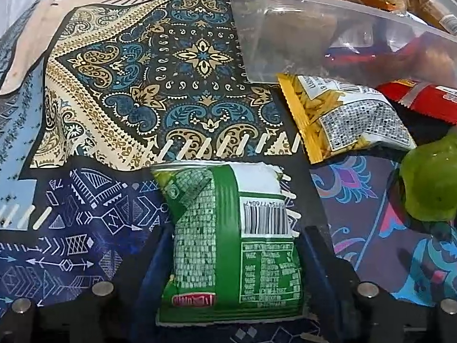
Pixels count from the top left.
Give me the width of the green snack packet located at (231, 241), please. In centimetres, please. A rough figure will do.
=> 5 cm
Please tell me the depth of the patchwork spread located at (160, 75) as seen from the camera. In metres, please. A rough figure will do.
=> 0.18 m
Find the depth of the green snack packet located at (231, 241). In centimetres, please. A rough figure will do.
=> 10 cm
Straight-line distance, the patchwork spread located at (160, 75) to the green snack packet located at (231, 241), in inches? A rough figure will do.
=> 5 in
